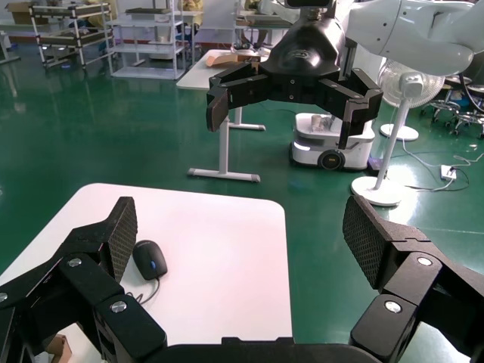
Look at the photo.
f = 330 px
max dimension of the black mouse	3.0 inches
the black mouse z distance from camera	24.6 inches
